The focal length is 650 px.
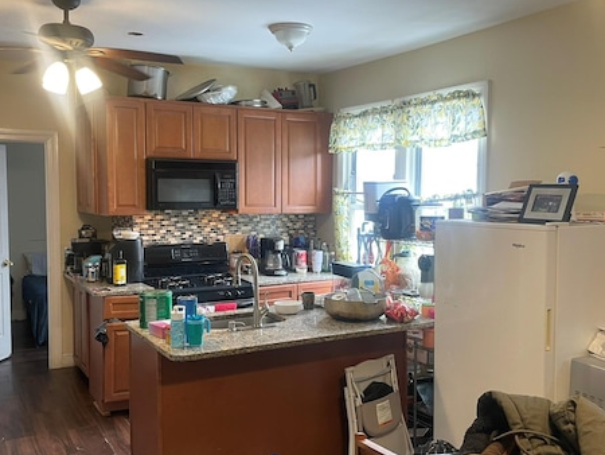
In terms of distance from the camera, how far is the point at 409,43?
15.0 ft

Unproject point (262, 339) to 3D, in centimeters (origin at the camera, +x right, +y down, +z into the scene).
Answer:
(-19, 53, 302)

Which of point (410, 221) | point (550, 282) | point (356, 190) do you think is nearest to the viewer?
point (550, 282)

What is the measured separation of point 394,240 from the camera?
471 centimetres

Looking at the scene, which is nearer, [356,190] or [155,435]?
[155,435]

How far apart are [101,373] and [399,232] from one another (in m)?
2.29

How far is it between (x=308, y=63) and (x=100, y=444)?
3355 mm

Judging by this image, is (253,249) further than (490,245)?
Yes

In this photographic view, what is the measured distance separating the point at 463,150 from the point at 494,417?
3015 mm

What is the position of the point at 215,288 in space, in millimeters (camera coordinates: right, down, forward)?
(-643, 455, 4780)

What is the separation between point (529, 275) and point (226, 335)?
1.42 metres

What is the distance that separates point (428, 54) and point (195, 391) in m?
2.88

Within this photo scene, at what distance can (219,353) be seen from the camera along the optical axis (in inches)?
112

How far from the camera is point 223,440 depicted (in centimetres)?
313

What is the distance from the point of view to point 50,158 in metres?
5.37

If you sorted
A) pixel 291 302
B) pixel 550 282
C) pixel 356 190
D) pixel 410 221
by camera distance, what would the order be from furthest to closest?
pixel 356 190, pixel 410 221, pixel 291 302, pixel 550 282

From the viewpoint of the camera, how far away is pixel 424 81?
183 inches

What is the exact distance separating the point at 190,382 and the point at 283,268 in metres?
2.57

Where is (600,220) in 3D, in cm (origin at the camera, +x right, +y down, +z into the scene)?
(140, -3, 303)

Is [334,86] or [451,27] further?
[334,86]

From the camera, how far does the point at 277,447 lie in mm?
3268

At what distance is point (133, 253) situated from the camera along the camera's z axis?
16.1 ft

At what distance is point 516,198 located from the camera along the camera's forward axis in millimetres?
3116
